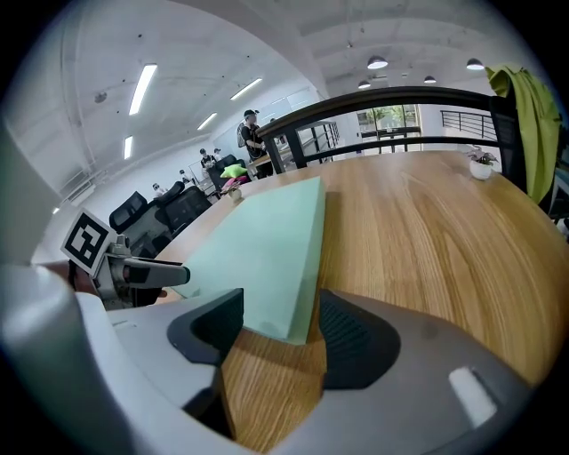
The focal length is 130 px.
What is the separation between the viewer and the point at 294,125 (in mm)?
564

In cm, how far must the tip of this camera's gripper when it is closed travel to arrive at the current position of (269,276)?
1.9

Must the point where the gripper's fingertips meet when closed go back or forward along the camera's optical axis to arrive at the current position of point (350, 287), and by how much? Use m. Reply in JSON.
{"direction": "forward", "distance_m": 0.024}

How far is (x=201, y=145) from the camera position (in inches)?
195.12

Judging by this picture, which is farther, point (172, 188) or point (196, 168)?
point (196, 168)

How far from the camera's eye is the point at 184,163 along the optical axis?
4.400 meters

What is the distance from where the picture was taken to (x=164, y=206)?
817 mm

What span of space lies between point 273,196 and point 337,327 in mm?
226

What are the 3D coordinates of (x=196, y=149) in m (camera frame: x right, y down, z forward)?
(-3.814, -3.232, 4.759)

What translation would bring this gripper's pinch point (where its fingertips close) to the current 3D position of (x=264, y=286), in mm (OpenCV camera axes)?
(-14, 14, 29)

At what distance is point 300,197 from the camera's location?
0.207 meters

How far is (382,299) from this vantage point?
4.18 inches

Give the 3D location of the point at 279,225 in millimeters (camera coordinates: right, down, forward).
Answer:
(-6, 1, 167)

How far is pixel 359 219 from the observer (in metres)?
0.209

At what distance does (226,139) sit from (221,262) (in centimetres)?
657.8

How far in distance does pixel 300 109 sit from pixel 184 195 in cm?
124.6

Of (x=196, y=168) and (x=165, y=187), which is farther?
(x=196, y=168)

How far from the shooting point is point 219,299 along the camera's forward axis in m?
0.068

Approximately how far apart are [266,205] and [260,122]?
5689 mm

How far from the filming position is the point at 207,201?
49.44 inches

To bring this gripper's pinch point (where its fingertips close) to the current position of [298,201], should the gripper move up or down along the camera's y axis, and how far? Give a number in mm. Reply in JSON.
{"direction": "up", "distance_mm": 88}

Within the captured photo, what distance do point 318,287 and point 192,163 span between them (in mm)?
6535

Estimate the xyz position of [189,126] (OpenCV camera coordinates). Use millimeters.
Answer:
(-3842, -3984, 4067)

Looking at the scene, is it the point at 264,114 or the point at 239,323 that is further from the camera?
the point at 264,114

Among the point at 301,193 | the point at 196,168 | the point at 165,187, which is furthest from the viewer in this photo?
the point at 196,168

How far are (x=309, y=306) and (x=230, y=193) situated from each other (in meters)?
0.519

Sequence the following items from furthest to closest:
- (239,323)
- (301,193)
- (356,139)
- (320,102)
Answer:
(356,139)
(320,102)
(301,193)
(239,323)
